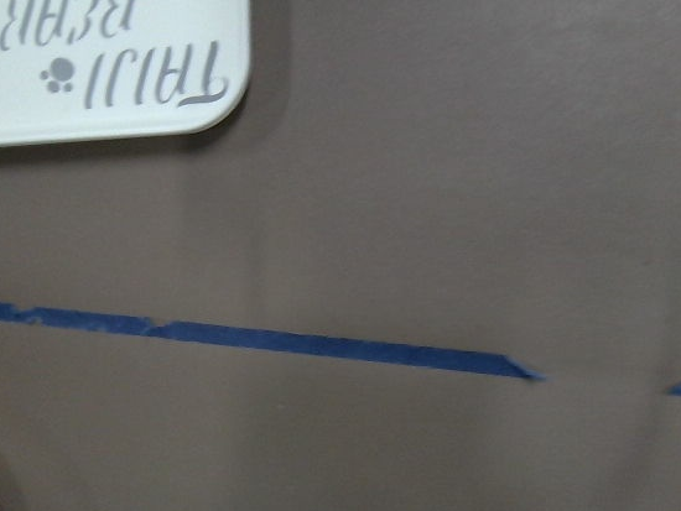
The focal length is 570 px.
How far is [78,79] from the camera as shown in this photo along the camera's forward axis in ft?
0.979

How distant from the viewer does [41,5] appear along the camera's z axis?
0.305m

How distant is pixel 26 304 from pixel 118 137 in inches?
4.01

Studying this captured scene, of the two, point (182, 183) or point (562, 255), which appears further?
point (182, 183)

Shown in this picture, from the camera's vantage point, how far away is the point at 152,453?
0.291 meters

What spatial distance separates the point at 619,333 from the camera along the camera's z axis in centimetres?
24.7

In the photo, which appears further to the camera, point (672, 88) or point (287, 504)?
point (287, 504)

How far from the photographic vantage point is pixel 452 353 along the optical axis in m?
0.261

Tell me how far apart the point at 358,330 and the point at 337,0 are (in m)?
0.158

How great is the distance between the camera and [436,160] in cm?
26.5

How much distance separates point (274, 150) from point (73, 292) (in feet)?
0.424

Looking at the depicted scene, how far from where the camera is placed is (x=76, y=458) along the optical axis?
0.299 m

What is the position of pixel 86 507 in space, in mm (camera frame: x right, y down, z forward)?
(-133, 132, 298)

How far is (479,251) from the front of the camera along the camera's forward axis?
0.260 metres

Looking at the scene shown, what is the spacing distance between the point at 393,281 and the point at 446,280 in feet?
0.081

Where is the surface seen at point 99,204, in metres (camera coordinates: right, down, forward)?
(-0.124, -0.026, 0.297)

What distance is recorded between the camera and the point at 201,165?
0.941 feet

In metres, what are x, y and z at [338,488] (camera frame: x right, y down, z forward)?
(-0.001, 0.111, 0.270)

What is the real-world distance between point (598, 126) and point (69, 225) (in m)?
0.262

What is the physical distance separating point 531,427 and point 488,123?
0.455 ft
